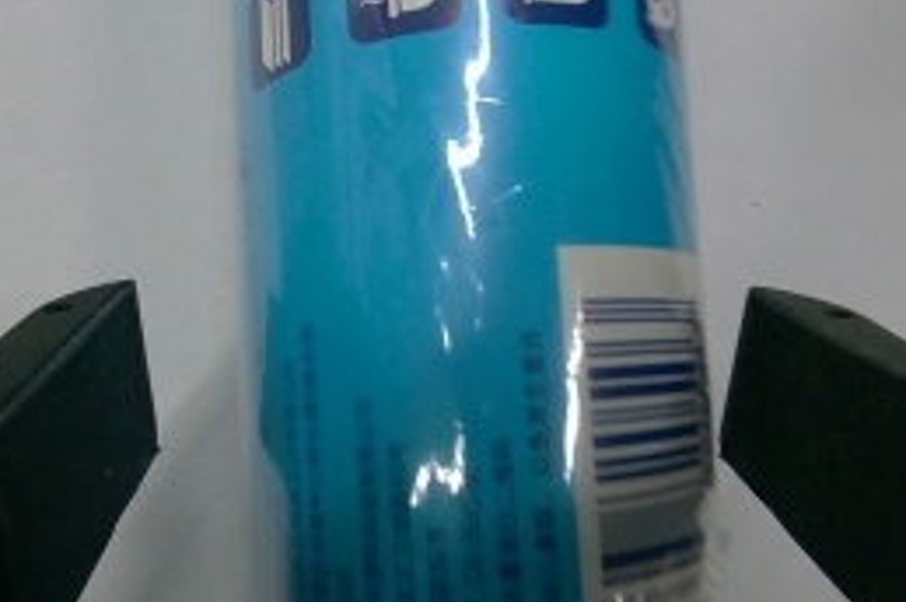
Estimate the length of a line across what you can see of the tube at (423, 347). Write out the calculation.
True size ≈ 5.1 cm
Opposite edges: (252, 351), (703, 341)
Apparent size = √((703 − 252)² + (351 − 341)²) = 451 px
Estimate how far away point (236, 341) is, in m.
0.13
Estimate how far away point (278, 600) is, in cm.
8.5
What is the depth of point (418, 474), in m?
0.07
